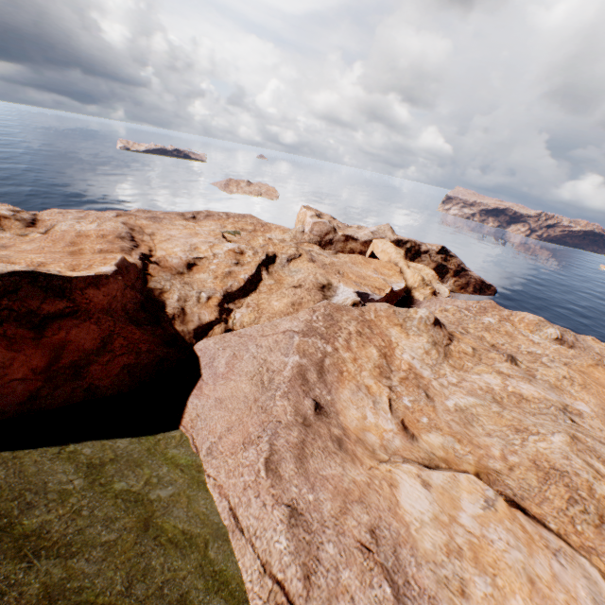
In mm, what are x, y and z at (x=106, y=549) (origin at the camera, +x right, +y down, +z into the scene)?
(-6804, 8574, 10492)

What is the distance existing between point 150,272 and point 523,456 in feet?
113

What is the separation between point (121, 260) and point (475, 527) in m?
29.6

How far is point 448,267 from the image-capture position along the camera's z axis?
7431 centimetres

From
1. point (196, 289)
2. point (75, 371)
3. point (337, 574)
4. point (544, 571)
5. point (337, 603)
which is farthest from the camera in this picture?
point (196, 289)

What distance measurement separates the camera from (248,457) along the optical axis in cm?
1611

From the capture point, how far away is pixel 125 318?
864 inches

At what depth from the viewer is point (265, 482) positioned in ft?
47.9

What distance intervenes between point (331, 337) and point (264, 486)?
557 inches

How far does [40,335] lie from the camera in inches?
630

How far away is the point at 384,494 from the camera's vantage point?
1510cm

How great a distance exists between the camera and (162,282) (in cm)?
3112

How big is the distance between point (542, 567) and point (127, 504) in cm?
1851

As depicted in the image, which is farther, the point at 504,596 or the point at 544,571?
the point at 544,571

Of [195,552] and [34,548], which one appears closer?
[34,548]

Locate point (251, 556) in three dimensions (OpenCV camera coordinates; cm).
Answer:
(-206, 1034, 1232)

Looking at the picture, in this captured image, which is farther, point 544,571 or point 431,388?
point 431,388

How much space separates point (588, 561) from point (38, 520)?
77.6 ft

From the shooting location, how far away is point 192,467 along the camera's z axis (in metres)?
16.1

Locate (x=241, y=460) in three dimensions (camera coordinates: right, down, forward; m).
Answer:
(-3.22, 8.38, 16.00)

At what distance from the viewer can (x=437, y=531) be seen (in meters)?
13.9

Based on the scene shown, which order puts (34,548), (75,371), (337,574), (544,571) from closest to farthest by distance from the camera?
(34,548) < (337,574) < (544,571) < (75,371)

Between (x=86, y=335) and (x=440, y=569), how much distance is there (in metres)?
21.8
